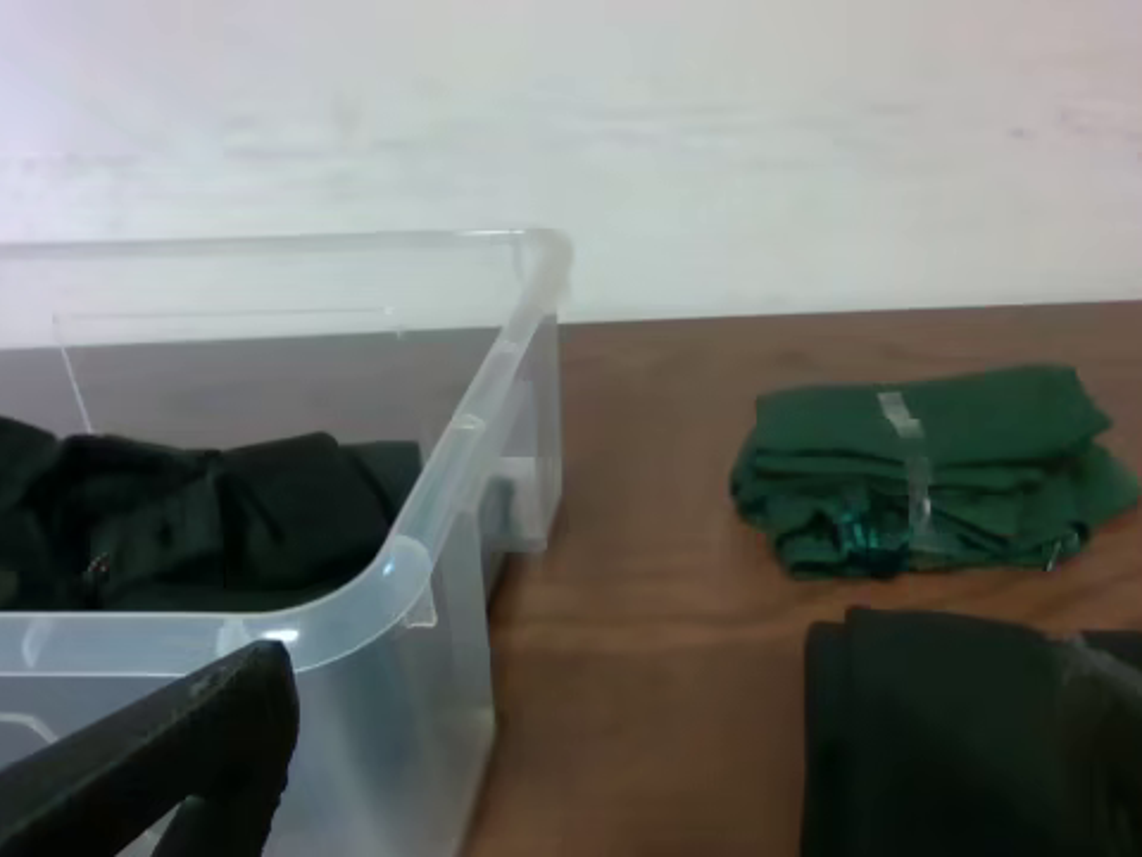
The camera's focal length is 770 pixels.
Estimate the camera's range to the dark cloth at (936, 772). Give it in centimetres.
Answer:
24.3 centimetres
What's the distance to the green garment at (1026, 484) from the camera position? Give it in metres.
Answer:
0.349 metres
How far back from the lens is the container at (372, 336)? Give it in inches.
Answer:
15.9 inches
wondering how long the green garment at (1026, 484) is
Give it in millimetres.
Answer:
194 millimetres
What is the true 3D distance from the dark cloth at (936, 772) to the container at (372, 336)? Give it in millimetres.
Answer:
329 millimetres
